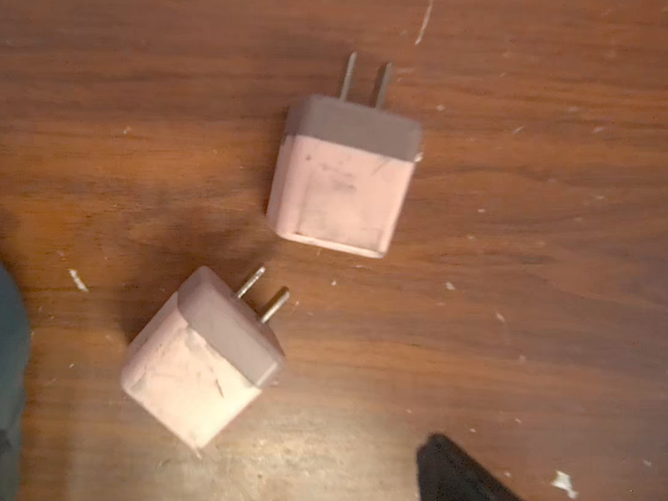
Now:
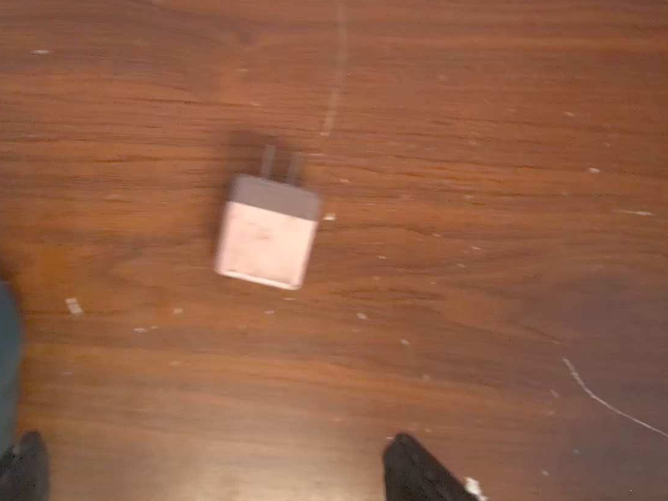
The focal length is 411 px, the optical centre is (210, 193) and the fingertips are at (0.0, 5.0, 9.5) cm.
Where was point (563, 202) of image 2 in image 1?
out of view
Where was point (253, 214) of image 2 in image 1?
[330, 154]
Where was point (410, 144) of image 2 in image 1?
[530, 57]
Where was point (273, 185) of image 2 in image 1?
[361, 112]
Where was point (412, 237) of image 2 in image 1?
[521, 184]
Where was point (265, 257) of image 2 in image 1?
[344, 215]
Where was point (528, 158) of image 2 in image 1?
out of view
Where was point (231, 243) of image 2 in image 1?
[298, 195]
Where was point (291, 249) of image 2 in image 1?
[381, 203]
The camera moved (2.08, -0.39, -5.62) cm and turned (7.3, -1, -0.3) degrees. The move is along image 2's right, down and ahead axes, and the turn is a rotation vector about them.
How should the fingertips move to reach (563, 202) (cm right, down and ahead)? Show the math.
In image 1: out of view, so can't triangulate
Depth ≈ 22.3 cm
Right of the camera ≈ 19.3 cm
Down from the camera ≈ 0.4 cm
From the fingertips = (right, down, depth) − fingertips = (19.3, 0.4, 22.3) − (0.0, 5.0, 9.5) = (19.3, -4.6, 12.8) cm
Between the fingers? no
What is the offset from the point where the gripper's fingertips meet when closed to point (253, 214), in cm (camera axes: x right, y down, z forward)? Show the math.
In image 1: (330, 154)
Lens distortion: small
Without the rotation = (330, 154) rotated by (-7.3, 1, 0.3) degrees = (337, 207)
Shift in x = 337 − 253 = 84 px
Pixels from centre = 337 − 210 = 127 px
Depth = (focal length × move right − pixels from centre × move ahead) / shift = (411 × 2.08 − 127 × (-5.62)) / 84 = (854.88 − (-713.74)) / 84 = 1568.62 / 84 = 18.7 cm
Right of the camera = (x − centre x) × depth / focal length = (253 − 210) × 18.7 / 411 = 2.0 cm
Down from the camera = (y − centre y) × depth / focal length = (214 − 193) × 18.7 / 411 = 1.0 cm
From the fingertips = (right, down, depth) − fingertips = (2.0, 1.0, 18.7) − (0.0, 5.0, 9.5) = (2.0, -4.0, 9.2) cm
Between the fingers? no
